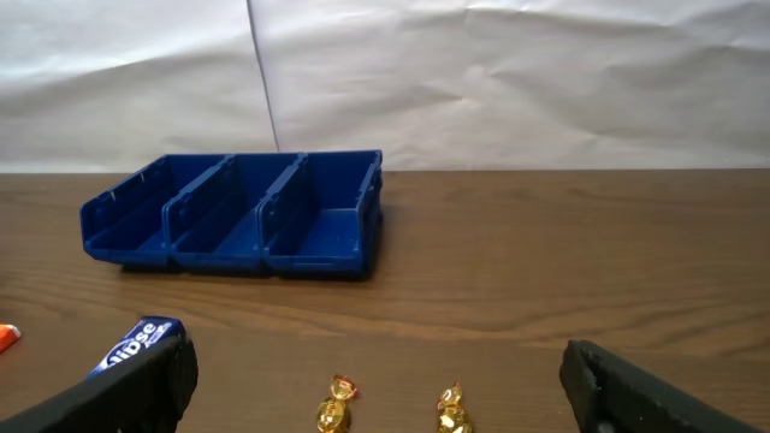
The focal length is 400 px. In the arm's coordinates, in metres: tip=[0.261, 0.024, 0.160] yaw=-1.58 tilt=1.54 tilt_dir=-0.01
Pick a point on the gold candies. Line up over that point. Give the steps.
Gold candies: pixel (341, 404)
Spot straight below the gripper: below the picture
Error right in the picture ≈ -0.043 m
Error up in the picture ≈ 0.095 m
Picture right, in the arm's axes = (cos(yaw), sin(yaw)) = (cos(-1.58), sin(-1.58)) = (-0.009, -1.000)
Picture up, in the arm's axes = (-sin(yaw), cos(yaw)) = (1.000, -0.009)
Move = error right × picture right + error up × picture up = -0.043 × (-0.009, -1.000) + 0.095 × (1.000, -0.009) = (0.095, 0.042) m
Target = tip + move = (0.261, 0.024) + (0.095, 0.042) = (0.356, 0.066) m
Length of the move = √(0.095² + 0.042²) = 0.104 m
Lined up already (within 0.02 m)? 0.104 ≥ 0.02, so no
